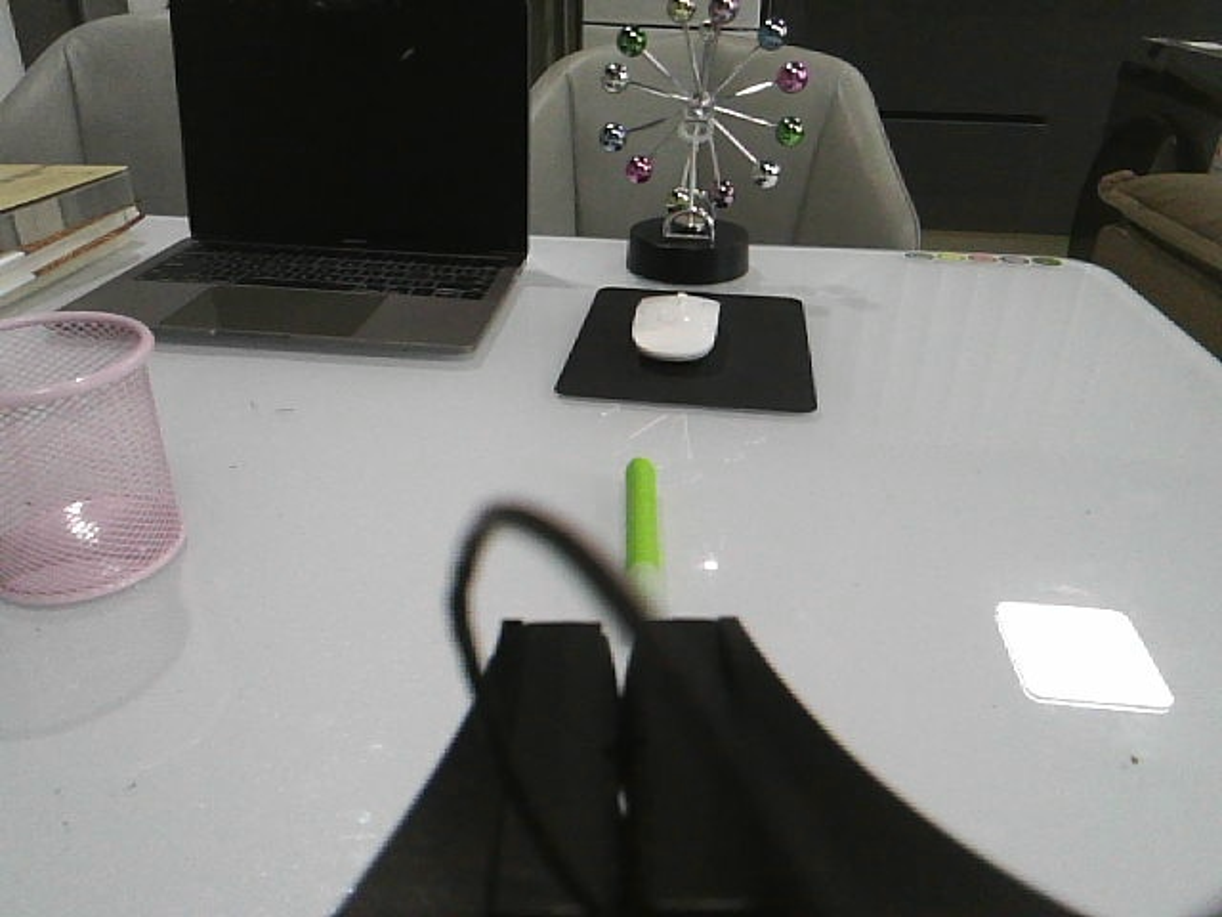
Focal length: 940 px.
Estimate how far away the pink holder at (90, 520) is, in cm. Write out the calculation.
True size ≈ 12.6 cm
Edge pixels: (91, 314), (91, 597)
Size in the image = 597 - 314 = 283 px
Depth = focal length * true size / size in the image = 940 * 12.6 / 283 = 41.9 cm
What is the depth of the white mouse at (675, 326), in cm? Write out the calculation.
True size ≈ 5.7 cm
Edge pixels: (632, 326), (716, 326)
Size in the image = 716 - 632 = 84 px
Depth = focal length * true size / size in the image = 940 * 5.7 / 84 = 63.8 cm
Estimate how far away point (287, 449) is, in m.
0.52
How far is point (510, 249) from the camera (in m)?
0.81
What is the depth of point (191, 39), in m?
0.78
